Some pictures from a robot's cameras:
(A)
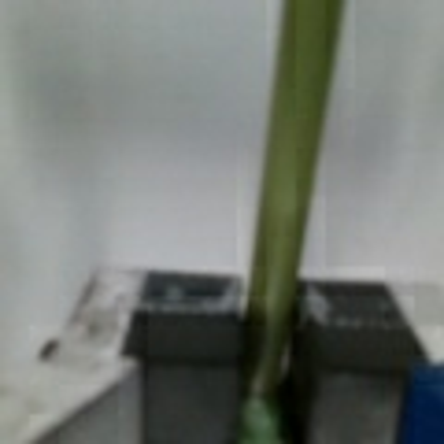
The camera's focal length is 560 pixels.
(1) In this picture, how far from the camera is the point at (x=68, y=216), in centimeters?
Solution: Approximately 18.0 cm.
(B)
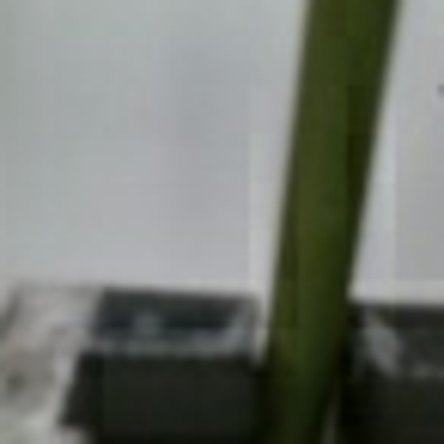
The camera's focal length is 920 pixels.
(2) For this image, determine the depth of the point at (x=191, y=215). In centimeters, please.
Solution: Approximately 31.5 cm.
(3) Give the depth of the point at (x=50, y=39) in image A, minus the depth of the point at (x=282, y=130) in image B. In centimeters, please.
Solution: -15.1 cm.
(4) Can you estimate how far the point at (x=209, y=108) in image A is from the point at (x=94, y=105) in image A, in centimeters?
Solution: Approximately 3.3 cm.
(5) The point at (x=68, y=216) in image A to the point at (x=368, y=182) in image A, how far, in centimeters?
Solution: Approximately 9.5 cm.
